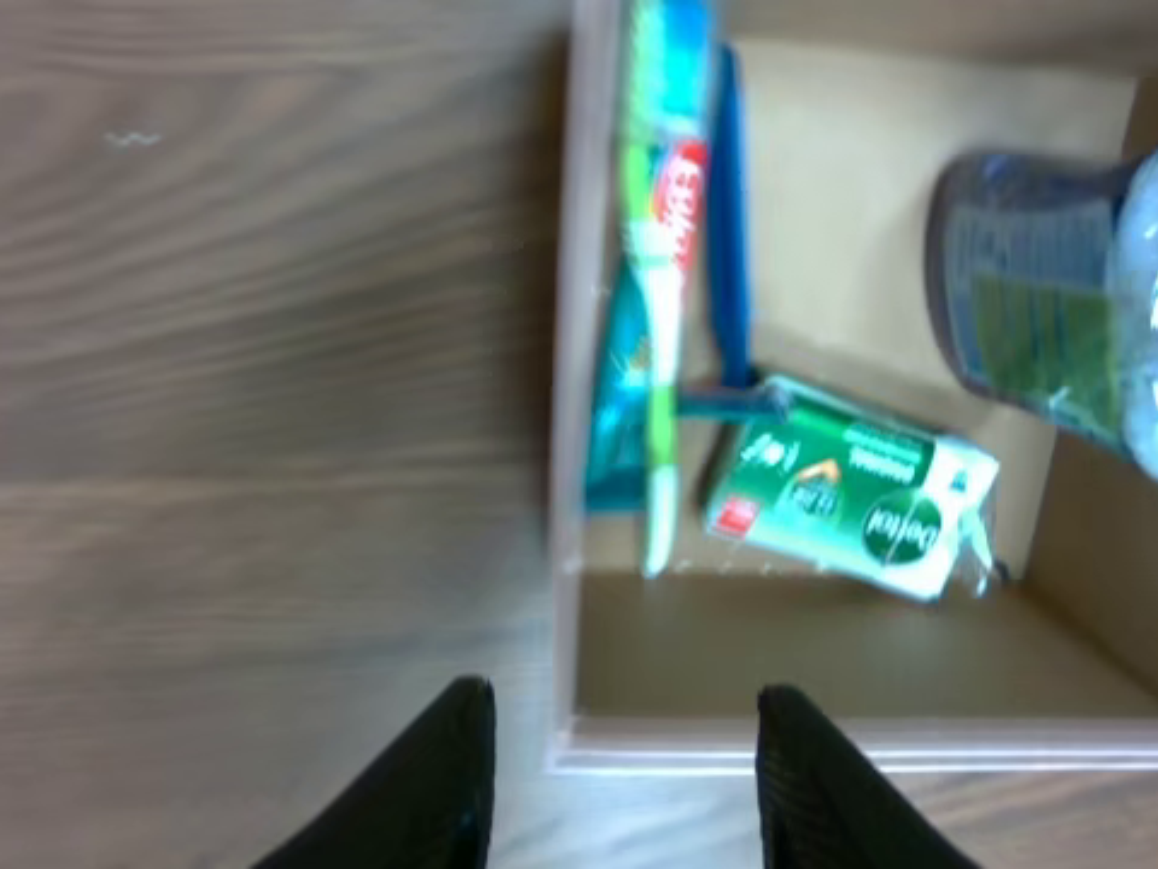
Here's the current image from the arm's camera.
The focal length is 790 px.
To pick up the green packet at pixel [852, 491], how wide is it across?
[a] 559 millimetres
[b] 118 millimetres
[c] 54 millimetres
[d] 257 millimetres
[c]
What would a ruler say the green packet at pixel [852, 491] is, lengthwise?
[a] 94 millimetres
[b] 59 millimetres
[a]
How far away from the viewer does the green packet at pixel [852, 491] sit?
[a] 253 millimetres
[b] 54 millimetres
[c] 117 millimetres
[a]
